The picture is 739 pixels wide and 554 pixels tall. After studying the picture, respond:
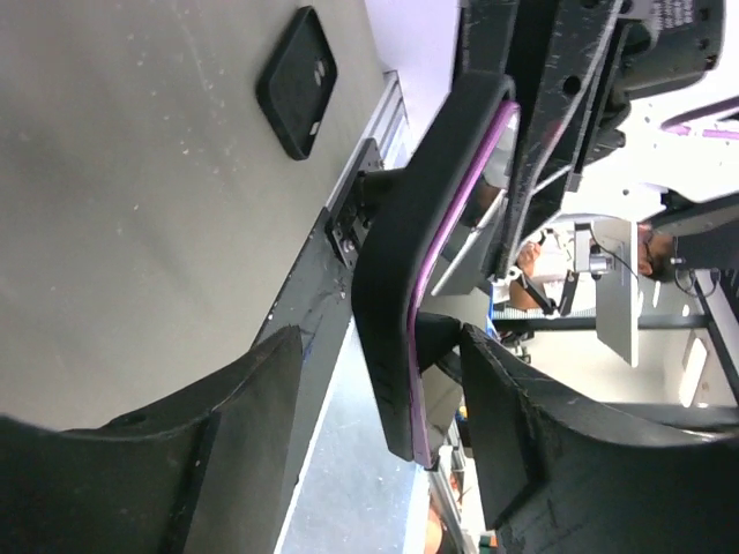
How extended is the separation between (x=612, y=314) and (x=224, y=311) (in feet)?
3.362

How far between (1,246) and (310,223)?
26.8cm

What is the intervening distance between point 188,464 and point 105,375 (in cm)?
18.3

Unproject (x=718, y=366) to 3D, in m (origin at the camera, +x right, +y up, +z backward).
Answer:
(3.566, -0.921, -4.631)

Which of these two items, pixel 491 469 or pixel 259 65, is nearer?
pixel 491 469

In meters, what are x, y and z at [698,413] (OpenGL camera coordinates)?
(3.051, -1.287, -4.218)

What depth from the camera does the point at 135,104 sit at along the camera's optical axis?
238 millimetres

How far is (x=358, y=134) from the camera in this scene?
56.1cm

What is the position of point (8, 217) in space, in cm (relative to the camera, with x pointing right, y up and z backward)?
(-14.6, 2.4, -17.7)

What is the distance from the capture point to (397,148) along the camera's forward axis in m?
0.727

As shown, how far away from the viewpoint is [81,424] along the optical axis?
0.201 metres

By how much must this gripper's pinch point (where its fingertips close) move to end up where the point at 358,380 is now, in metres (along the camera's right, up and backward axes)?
(-0.020, -0.096, -0.358)

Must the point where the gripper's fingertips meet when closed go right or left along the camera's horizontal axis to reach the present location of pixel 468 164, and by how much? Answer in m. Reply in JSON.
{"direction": "right", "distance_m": 0.022}

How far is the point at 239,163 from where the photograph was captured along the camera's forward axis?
0.325m

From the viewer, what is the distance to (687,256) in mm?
930

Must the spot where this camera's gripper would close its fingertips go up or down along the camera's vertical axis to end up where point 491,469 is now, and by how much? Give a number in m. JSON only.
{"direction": "down", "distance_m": 0.025}

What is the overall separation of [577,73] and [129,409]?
0.257 m

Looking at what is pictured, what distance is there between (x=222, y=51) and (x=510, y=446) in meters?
0.321

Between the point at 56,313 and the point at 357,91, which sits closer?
the point at 56,313

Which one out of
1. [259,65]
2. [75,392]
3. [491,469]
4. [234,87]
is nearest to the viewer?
[491,469]

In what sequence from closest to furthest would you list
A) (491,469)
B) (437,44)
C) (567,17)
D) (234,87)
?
1. (491,469)
2. (567,17)
3. (234,87)
4. (437,44)

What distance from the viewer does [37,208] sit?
0.615ft

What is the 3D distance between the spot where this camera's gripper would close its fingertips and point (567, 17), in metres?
0.145

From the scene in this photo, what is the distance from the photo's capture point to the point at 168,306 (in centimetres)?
25.4

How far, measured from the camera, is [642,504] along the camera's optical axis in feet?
0.163

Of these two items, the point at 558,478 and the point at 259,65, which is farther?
the point at 259,65

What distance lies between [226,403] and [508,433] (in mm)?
55
